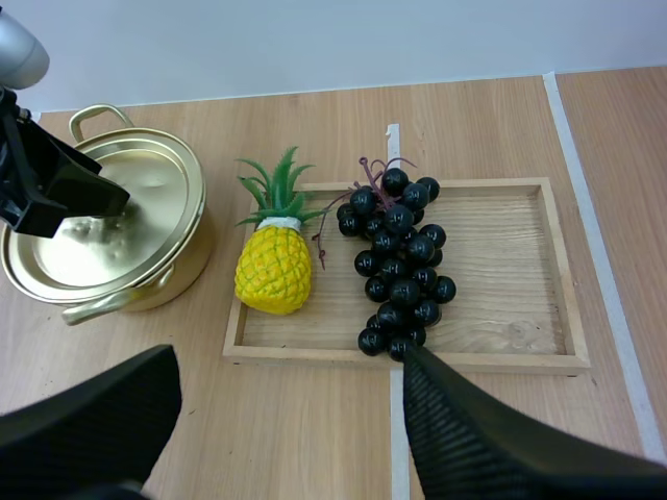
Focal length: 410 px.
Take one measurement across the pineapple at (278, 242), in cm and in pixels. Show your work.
Physical size ≈ 12.3 cm
Opposite edges: (276, 314), (281, 159)
Size in pixels = √((281 - 276)² + (314 - 159)²) = 155 px
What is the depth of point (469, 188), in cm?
34.8
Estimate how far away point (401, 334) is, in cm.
28.5
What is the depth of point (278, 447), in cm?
29.6
